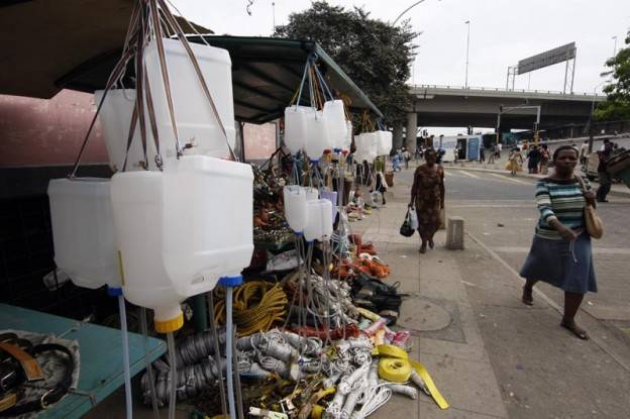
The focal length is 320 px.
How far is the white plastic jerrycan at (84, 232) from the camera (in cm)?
104.7
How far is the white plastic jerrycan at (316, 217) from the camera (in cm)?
242.4
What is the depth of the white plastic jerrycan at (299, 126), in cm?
216.4
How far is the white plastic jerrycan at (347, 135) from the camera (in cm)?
321.1
